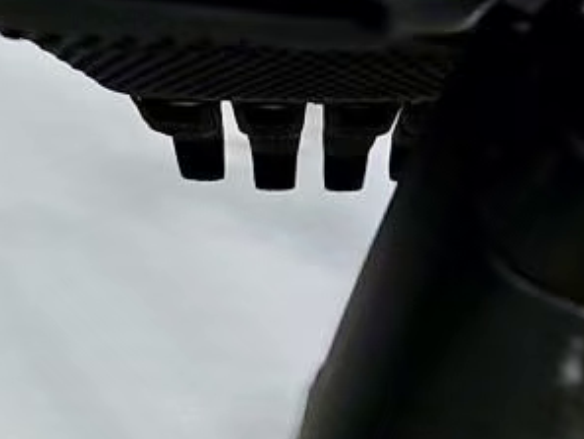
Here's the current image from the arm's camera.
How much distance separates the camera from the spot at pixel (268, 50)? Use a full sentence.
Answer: The distance between the lens and the spot at pixel (268, 50) is 6.9 cm.
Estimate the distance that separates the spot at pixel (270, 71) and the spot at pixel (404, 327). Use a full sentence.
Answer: The spot at pixel (404, 327) lies at a distance from the spot at pixel (270, 71) of about 3.7 cm.
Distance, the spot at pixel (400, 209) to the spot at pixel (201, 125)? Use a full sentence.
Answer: Measured point to point, the spot at pixel (400, 209) and the spot at pixel (201, 125) are 7.1 cm apart.
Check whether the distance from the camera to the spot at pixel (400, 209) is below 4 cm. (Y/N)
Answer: N.
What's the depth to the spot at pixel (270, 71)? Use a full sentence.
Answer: Seen from the camera, the spot at pixel (270, 71) lies at a depth of 7.8 cm.
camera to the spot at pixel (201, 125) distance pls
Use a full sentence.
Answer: The spot at pixel (201, 125) has a depth from the camera of 12.6 cm.
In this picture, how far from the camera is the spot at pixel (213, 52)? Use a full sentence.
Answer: The spot at pixel (213, 52) sits 7.2 cm from the camera.
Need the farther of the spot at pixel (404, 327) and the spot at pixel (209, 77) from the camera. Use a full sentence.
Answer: In terms of distance to the camera, between the spot at pixel (404, 327) and the spot at pixel (209, 77) the larger belongs to the spot at pixel (209, 77).
